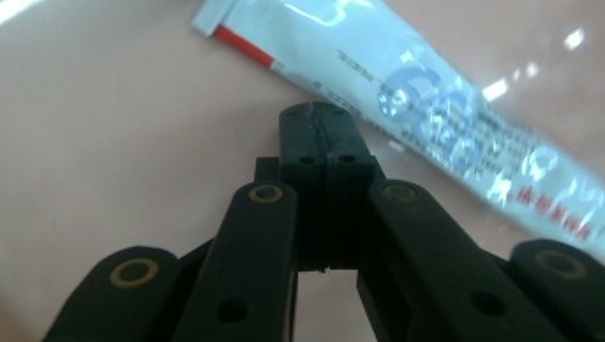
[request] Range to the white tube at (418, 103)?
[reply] approximately 10 centimetres
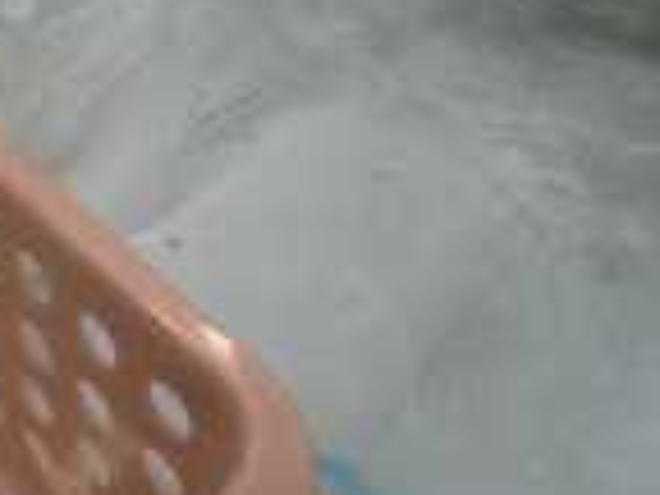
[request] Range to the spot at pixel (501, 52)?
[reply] approximately 31 centimetres
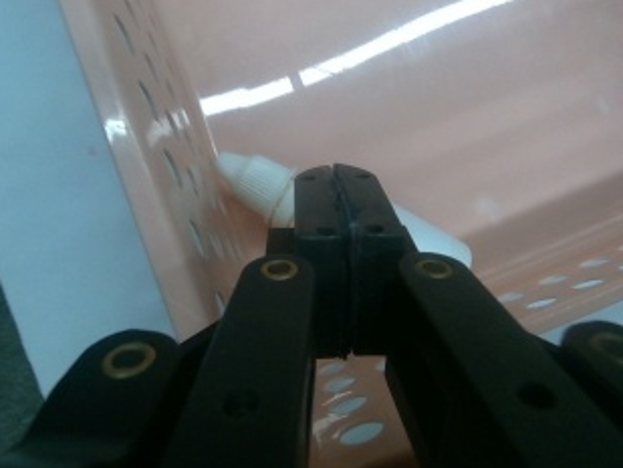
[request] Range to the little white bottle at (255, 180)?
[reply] approximately 14 centimetres
